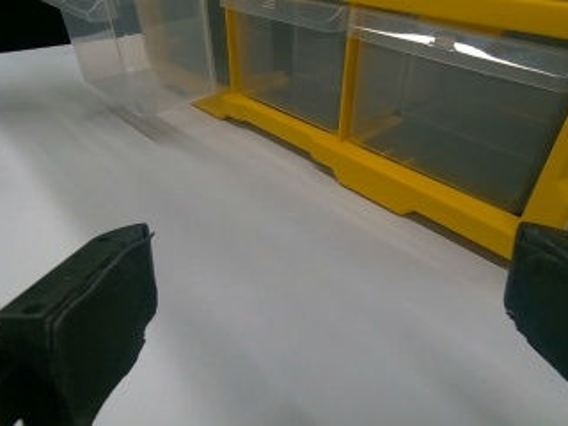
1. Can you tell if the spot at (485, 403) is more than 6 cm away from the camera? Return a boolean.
True
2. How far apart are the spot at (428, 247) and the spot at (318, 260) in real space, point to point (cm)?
About 6.3 cm
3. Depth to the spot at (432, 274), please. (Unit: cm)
About 19.7 cm
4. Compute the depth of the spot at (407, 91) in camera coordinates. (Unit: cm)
About 21.0 cm
